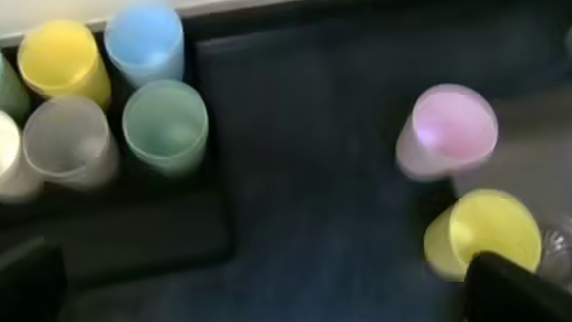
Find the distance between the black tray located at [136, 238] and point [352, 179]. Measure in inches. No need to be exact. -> Roughly 9 inches in a straight line.
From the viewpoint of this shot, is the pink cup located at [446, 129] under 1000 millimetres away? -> Yep.
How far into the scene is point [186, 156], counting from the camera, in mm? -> Around 373 millimetres.
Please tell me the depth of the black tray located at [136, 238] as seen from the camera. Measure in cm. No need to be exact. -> About 42 centimetres from the camera.
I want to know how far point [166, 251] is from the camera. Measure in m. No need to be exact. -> Roughly 0.42 metres from the viewpoint.
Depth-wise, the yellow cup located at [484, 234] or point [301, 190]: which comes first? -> Pretty sure it's the yellow cup located at [484, 234].
